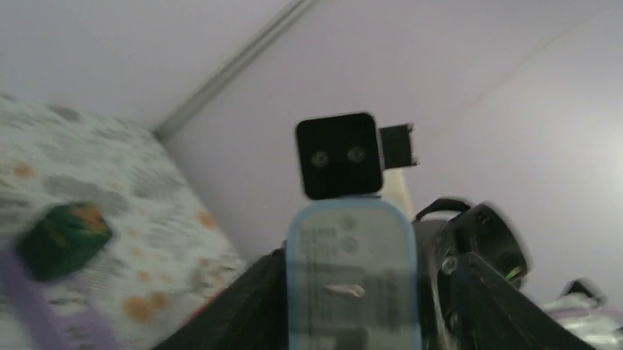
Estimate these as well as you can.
The arm sets a ruler down so it separates the dark green patterned plug block at (67, 238) from the teal power strip. Which side of the ruler is the dark green patterned plug block at (67, 238) on in the image, left or right?
left
To line the dark green patterned plug block at (67, 238) up vertically with the teal power strip in the picture, must the dark green patterned plug block at (67, 238) slide to the left?
no
